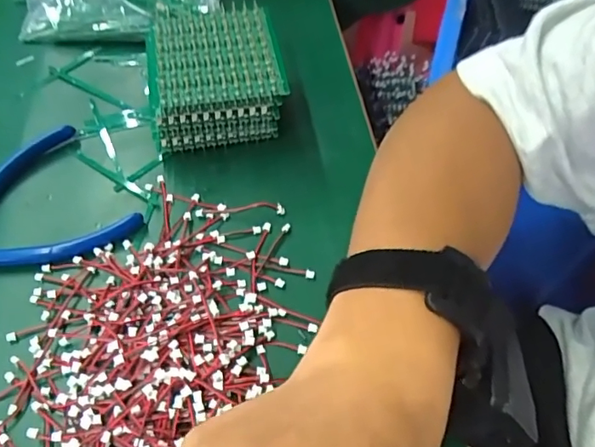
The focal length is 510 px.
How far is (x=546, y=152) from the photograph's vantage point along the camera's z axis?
282 mm

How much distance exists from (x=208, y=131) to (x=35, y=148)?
12.4 centimetres

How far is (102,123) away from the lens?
36.4cm

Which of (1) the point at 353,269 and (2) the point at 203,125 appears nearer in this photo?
(1) the point at 353,269

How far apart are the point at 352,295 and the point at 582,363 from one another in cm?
28.5

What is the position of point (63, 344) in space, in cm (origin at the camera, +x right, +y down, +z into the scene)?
(-12.5, 6.5, 26.1)

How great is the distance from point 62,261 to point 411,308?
0.664ft

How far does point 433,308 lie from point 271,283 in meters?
0.107

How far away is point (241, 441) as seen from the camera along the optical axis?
14.8 centimetres

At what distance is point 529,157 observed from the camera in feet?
0.933

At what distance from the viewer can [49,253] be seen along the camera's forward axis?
0.943 ft

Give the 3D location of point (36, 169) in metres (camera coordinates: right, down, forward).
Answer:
(-0.182, -0.037, 0.338)

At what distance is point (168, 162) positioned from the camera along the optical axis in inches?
13.41

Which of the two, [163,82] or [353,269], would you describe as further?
[163,82]

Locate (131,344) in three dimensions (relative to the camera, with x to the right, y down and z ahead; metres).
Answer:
(-0.085, 0.062, 0.252)

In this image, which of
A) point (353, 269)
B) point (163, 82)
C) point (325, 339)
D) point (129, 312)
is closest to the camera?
point (325, 339)

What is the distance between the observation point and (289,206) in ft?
1.060

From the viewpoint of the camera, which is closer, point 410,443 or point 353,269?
point 410,443

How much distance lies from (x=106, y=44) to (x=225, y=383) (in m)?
0.318

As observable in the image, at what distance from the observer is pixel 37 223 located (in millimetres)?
312

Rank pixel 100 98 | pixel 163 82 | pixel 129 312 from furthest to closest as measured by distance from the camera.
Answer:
pixel 100 98, pixel 163 82, pixel 129 312

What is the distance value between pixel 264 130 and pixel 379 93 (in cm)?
44.5

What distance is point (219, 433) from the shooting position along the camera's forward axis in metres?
0.157
